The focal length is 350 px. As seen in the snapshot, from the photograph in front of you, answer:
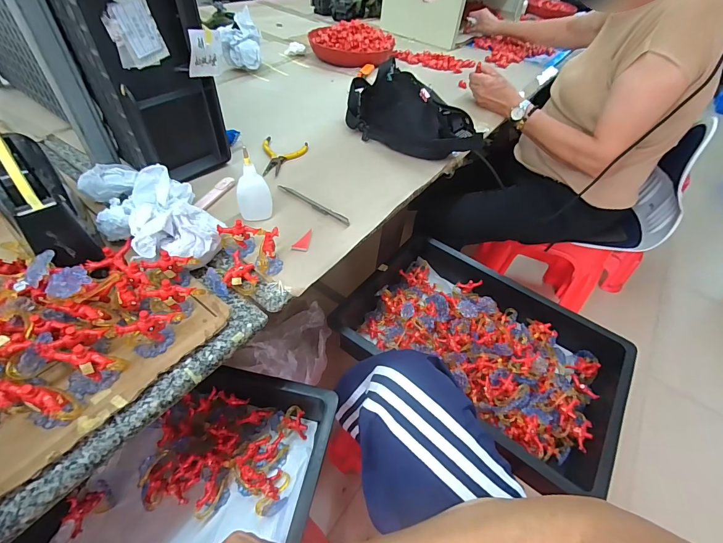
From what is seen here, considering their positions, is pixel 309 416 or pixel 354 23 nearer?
pixel 309 416

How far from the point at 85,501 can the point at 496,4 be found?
214.6 centimetres

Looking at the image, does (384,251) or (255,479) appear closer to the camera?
(255,479)

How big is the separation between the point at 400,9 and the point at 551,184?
89.8 cm

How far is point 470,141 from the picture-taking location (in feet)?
2.116

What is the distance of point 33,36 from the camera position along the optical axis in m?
0.405

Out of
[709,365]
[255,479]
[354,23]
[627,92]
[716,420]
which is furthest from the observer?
[709,365]

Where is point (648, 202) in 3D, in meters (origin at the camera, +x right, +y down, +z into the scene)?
(0.861, -0.206, 1.054)

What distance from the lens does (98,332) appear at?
32.8cm

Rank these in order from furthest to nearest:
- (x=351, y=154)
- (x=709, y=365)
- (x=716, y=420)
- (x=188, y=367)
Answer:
(x=709, y=365) → (x=716, y=420) → (x=351, y=154) → (x=188, y=367)

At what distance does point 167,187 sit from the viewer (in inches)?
18.53

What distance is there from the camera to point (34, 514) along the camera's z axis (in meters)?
0.272

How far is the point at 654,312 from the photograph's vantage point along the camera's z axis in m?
1.465

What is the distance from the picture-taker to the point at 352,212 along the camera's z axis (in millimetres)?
529

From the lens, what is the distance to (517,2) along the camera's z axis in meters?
1.598

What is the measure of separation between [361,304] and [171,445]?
1.231 feet

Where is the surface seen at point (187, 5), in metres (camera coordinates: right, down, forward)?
(-0.210, -0.321, 0.424)

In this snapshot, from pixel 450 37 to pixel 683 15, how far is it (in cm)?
76.0

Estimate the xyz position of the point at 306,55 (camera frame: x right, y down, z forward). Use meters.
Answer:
(-0.162, -0.643, 1.046)

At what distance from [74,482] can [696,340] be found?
1.895 m

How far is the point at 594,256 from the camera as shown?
1.027 m

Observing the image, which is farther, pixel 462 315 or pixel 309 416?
pixel 462 315

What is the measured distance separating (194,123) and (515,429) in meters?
0.664
